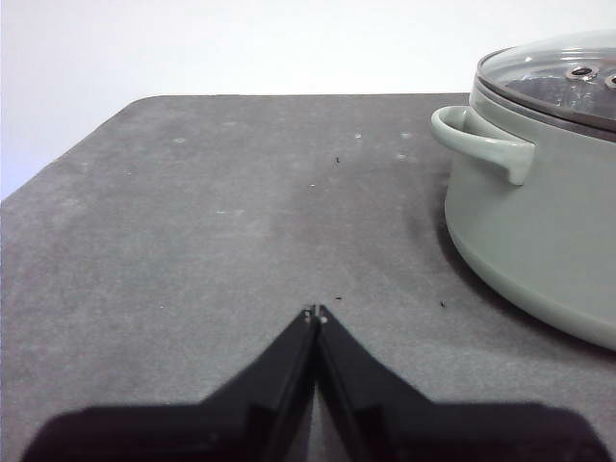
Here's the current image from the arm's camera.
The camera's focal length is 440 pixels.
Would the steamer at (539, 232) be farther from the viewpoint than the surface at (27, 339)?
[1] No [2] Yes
1
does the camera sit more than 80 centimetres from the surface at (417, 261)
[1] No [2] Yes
1
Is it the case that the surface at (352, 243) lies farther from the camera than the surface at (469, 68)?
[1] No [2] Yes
1
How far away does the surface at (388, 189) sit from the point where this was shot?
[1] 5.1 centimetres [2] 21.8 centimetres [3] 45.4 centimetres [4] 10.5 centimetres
3
